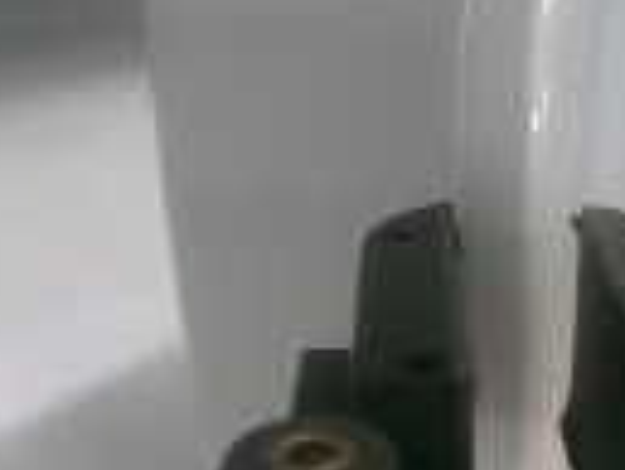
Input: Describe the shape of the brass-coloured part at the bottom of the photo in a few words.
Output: A round ring
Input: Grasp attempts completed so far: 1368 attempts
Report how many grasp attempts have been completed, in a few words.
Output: 1368 attempts
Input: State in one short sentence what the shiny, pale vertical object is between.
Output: It is between two black gripper parts.
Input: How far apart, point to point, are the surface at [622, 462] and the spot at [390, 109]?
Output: 6.1cm
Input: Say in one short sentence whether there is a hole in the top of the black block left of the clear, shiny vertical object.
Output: Yes, the black block has holes in its top.
